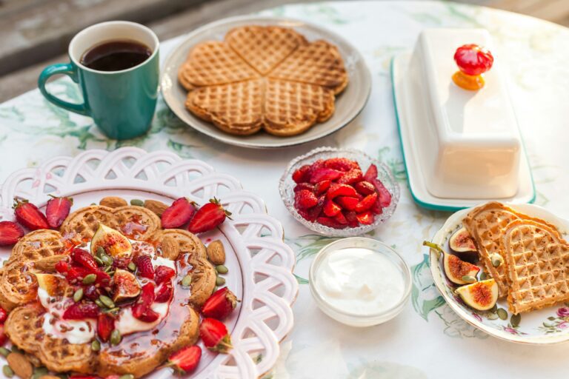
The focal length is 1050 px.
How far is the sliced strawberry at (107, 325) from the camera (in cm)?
87.3
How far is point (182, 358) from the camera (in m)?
0.867
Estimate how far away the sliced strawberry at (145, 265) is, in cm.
90.6
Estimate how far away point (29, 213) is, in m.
0.951
